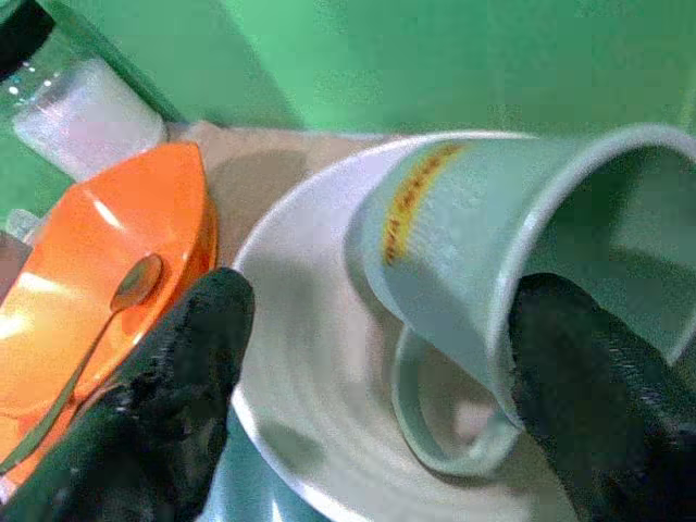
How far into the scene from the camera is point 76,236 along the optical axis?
31.0 cm

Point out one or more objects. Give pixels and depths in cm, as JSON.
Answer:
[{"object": "pale green cup", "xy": [457, 238], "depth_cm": 10.8}]

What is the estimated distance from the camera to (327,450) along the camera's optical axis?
0.142m

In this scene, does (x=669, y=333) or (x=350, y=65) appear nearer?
(x=669, y=333)

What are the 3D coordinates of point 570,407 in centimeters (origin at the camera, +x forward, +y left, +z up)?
(7.2, -3.7, -2.5)

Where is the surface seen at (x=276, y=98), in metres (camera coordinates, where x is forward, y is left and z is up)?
(0.307, 0.050, 0.111)

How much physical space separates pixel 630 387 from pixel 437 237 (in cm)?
6.1

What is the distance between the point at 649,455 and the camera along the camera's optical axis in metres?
0.057

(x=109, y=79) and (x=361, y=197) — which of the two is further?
(x=109, y=79)

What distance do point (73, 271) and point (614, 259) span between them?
0.327 m

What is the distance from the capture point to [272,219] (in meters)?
0.173

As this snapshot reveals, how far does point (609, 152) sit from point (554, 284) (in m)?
0.030

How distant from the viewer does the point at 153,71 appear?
360 mm

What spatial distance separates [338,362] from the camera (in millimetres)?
182

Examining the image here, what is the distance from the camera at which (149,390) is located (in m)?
0.062

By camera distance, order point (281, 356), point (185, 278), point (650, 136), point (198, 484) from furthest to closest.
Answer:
1. point (185, 278)
2. point (281, 356)
3. point (650, 136)
4. point (198, 484)

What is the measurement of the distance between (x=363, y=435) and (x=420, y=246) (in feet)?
0.264

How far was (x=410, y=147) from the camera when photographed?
190 millimetres
